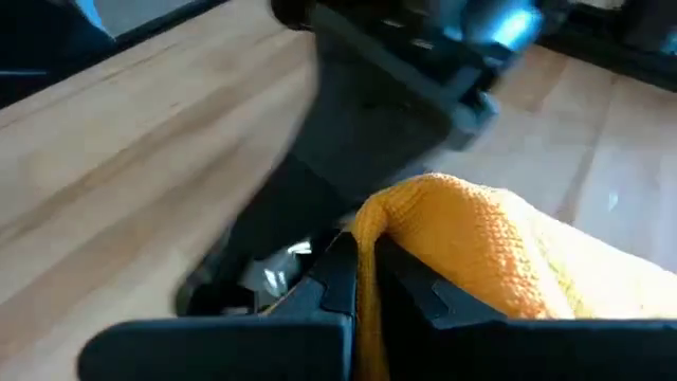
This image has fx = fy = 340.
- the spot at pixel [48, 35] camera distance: 28.2 cm.
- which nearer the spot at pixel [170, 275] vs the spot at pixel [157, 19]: The spot at pixel [170, 275].
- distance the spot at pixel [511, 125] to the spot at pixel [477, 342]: 26.0 cm.
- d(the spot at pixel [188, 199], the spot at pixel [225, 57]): 15.4 cm.
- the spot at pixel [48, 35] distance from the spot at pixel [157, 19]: 8.8 cm.
